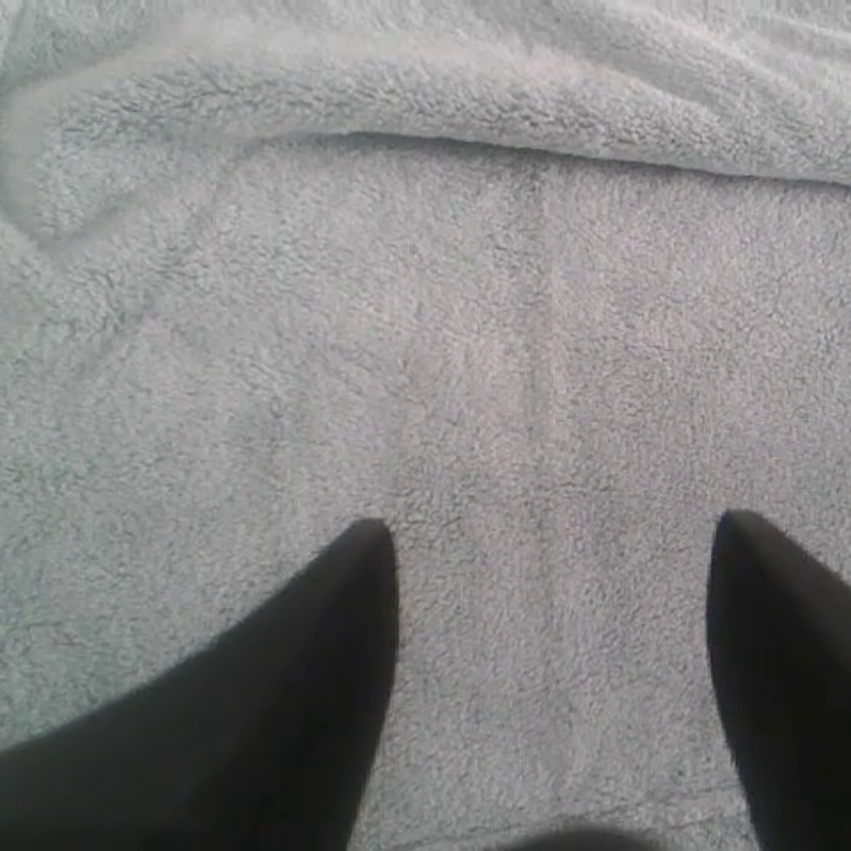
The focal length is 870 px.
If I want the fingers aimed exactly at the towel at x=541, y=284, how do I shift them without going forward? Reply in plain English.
Roughly 5mm left and 15mm up.
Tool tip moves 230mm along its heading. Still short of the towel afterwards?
Nope.
